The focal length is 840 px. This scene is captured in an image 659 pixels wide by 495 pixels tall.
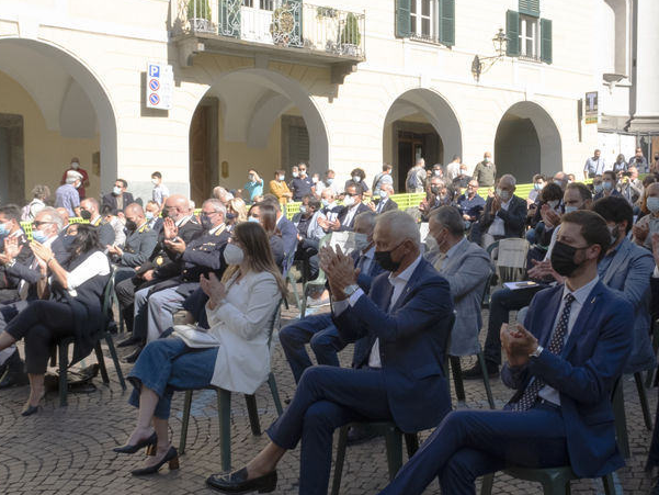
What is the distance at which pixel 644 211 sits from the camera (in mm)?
8807

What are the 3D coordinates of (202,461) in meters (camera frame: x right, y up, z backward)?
(-0.80, -1.37, -5.55)

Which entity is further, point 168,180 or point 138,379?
point 168,180

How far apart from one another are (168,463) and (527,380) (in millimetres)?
2697

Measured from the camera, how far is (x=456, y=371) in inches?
254

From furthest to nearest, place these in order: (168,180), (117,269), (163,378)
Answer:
(168,180), (117,269), (163,378)

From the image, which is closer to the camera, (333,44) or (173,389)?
(173,389)

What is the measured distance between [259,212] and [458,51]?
15116 millimetres

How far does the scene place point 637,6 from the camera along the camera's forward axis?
31.2 metres

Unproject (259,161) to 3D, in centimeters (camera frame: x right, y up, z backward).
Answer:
(-190, 238, -2407)

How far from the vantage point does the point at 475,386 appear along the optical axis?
22.5 feet

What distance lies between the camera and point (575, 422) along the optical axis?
3.42m

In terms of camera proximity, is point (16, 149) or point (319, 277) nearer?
point (319, 277)

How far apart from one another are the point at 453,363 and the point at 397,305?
2.11m

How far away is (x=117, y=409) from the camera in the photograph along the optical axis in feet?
22.4

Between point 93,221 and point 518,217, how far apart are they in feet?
20.3

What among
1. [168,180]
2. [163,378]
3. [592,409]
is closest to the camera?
[592,409]

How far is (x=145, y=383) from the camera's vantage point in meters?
5.21

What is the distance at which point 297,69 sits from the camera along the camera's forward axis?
19.5 meters

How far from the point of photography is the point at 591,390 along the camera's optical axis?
3.36m

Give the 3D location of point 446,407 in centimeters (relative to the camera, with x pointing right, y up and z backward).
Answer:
(61, -84, -436)

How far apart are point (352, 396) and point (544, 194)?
241 inches

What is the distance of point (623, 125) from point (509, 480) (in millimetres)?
28986
